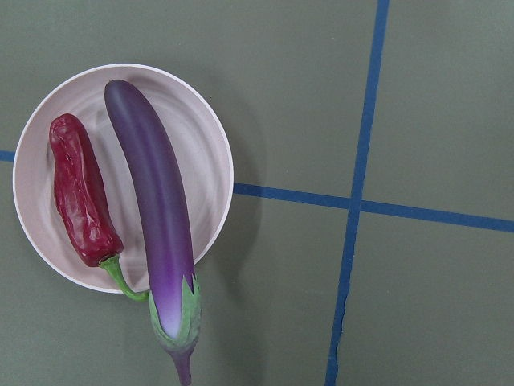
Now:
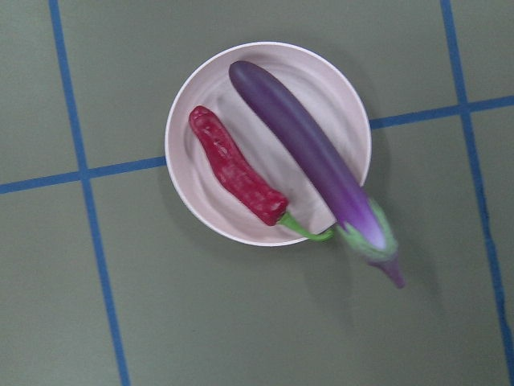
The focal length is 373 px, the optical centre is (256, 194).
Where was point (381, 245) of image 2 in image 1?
[174, 332]
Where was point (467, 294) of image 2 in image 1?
out of view
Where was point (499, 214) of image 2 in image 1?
[356, 334]
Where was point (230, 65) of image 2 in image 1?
[109, 81]
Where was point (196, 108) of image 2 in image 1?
[63, 115]
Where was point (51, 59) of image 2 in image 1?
out of view
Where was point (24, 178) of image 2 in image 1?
out of view
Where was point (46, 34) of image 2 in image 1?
out of view
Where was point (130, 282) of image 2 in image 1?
out of view
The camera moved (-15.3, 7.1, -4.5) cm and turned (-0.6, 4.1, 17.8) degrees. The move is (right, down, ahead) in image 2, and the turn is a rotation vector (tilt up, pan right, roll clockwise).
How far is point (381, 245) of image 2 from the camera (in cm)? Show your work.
Match in image 1: (174, 332)
Lens distortion: small
Without the rotation = (174, 332) rotated by (0.6, -4.1, -17.8) degrees = (193, 352)
Shift in x = 193 − 381 = -188 px
Pixels from centre = 193 − 256 = -63 px
Depth = (focal length × move right − pixels from centre × move ahead) / shift = (373 × (-15.3) − (-63) × (-4.5)) / (-188) = (-5706.9 − 283.5) / (-188) = -5990.4 / (-188) = 31.9 cm
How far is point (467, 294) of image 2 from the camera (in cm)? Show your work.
Match in image 1: out of view, so can't triangulate
Depth ≈ 38.8 cm
